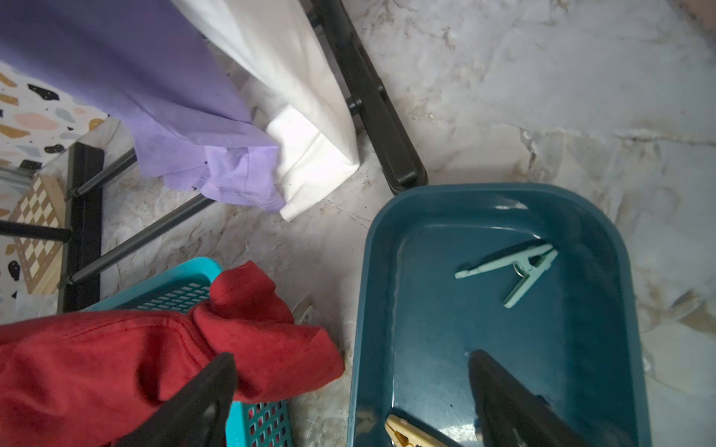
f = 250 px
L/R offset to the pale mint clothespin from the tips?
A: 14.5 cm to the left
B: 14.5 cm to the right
B

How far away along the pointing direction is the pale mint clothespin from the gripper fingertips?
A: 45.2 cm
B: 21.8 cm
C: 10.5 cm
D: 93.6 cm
C

